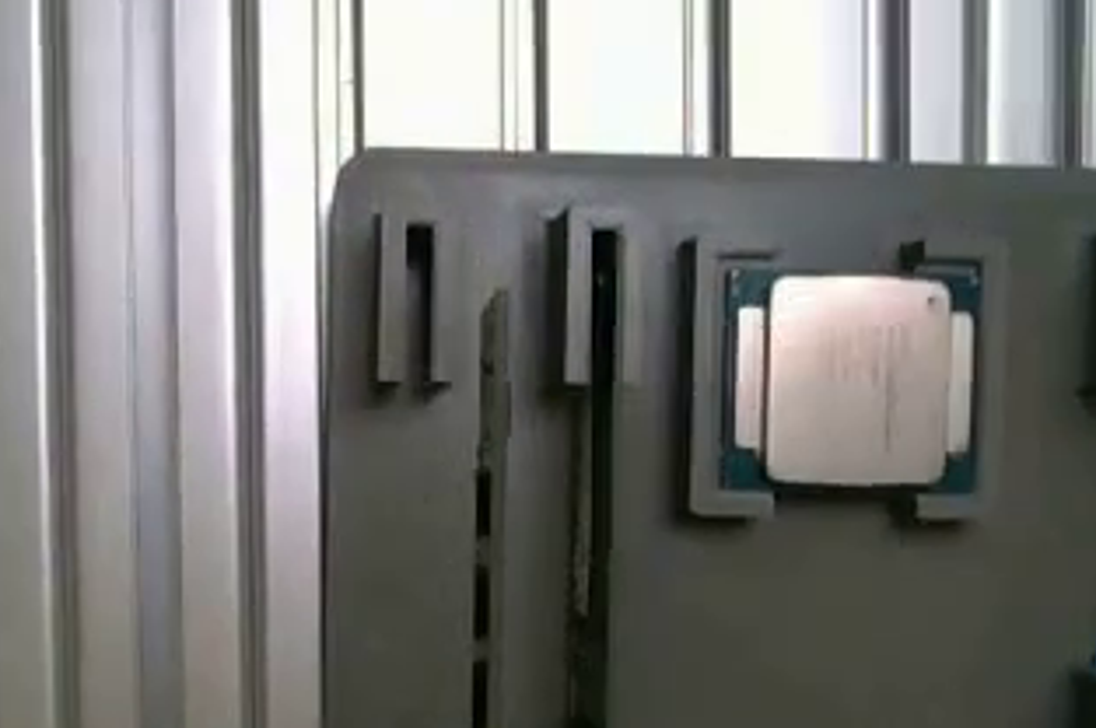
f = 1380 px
From this photo, how wide is the square silver processor chip? Answer in centimeters. Return JSON.
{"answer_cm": 4}
